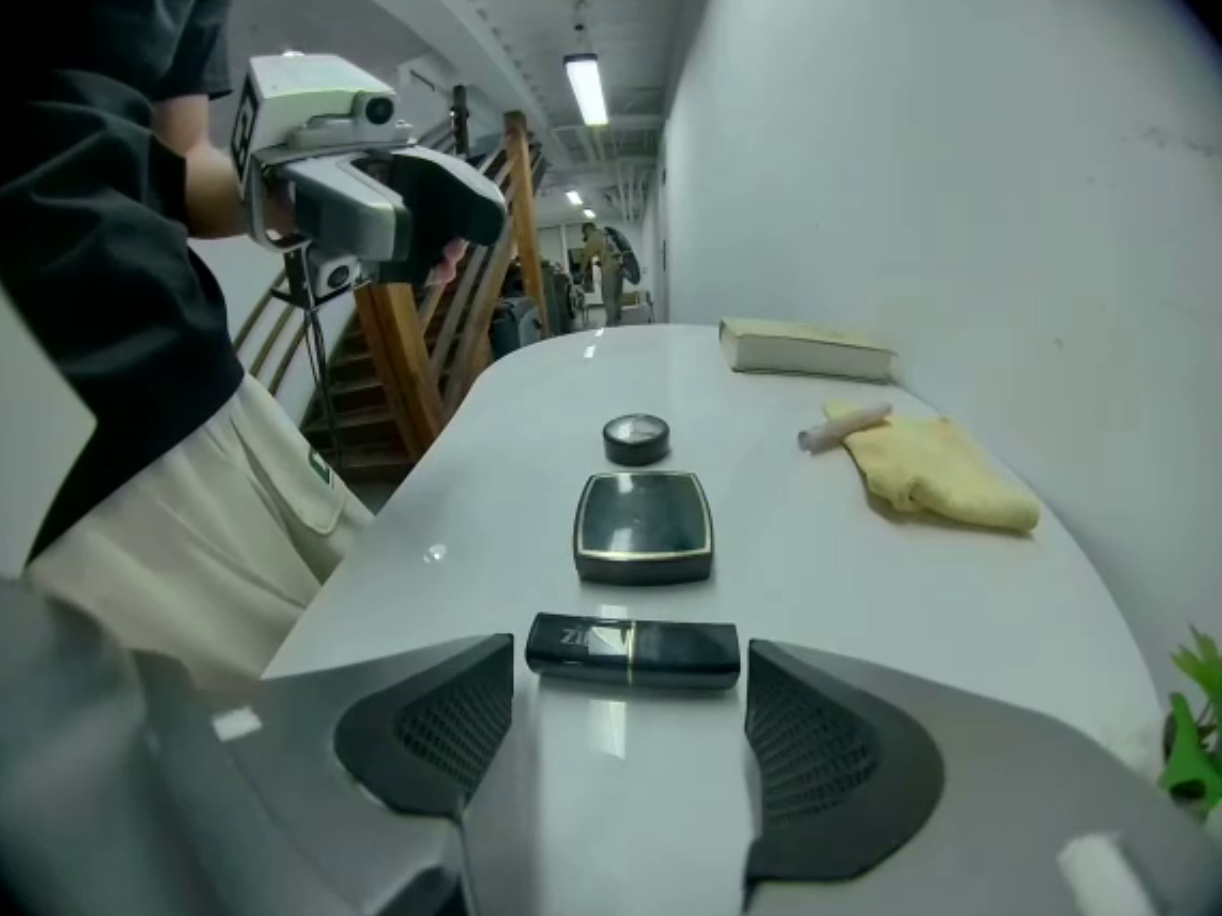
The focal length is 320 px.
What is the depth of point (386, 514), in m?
0.200
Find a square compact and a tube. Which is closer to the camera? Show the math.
Square compact: at (643, 525), depth ≈ 15.3 cm
Tube: at (634, 653), depth ≈ 10.4 cm
Compare the depths: 10.4 < 15.3
Closer to the camera: tube
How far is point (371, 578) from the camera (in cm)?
15.5
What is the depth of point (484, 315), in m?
1.845
